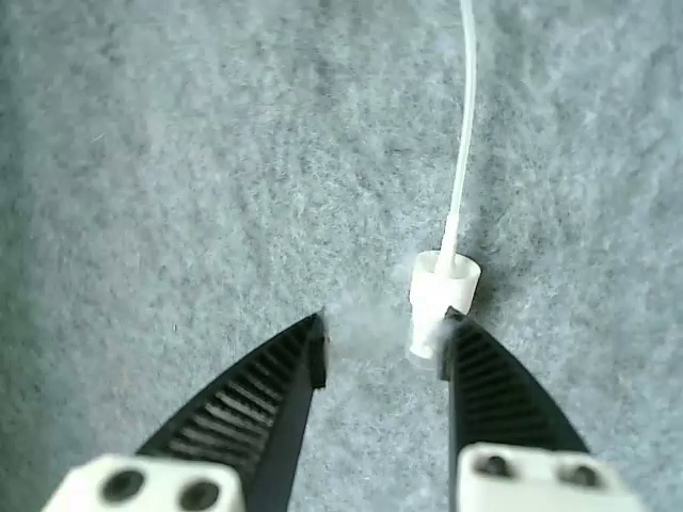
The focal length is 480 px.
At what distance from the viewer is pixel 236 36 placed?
18.5 centimetres

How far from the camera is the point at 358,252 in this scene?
0.197 meters

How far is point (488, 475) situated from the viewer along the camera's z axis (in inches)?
2.96

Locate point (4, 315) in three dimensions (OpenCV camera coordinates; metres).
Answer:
(-0.204, 0.036, 0.291)

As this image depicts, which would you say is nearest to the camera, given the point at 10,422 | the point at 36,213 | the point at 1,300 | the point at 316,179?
the point at 316,179

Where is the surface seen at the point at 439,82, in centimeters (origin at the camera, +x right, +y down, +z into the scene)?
(3.3, -6.0, 16.6)

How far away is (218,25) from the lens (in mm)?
185

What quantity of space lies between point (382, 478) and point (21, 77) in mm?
255

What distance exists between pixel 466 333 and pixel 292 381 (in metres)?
0.045

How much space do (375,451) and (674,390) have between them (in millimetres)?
125

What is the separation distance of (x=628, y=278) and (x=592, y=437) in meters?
0.067

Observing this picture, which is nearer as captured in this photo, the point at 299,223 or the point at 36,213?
the point at 299,223

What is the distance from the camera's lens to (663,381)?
0.173m

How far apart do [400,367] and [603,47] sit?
0.453 feet

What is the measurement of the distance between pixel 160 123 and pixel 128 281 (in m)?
0.085

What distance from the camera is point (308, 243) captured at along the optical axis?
204 millimetres

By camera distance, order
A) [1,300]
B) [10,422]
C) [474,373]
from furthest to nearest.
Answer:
[10,422], [1,300], [474,373]

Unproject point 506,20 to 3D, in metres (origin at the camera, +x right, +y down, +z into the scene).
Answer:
(0.052, -0.074, 0.153)

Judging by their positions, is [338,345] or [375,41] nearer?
[375,41]

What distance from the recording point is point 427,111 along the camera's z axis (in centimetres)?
17.0

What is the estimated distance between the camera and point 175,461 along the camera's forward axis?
0.271 feet

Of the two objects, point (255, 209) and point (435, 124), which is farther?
point (255, 209)

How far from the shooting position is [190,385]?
0.256m
